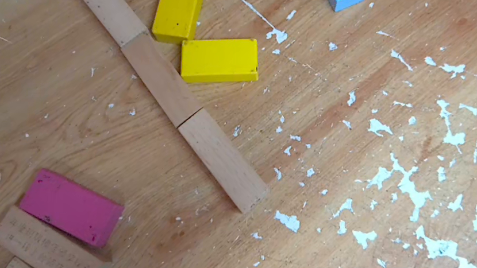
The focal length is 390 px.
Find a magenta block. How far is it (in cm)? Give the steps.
Pixel: (57, 201)
Opposite edges: (30, 187), (113, 229)
Span in the image = sqrt((113 - 30)^2 + (229 - 187)^2) = 93 px
Real span: about 6.4 cm
Distance = focal length * real span / span in the image = 390 * 6.4 / 93 = 26.8 cm
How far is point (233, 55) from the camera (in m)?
0.297
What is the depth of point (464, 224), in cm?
28.2
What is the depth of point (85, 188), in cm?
27.0
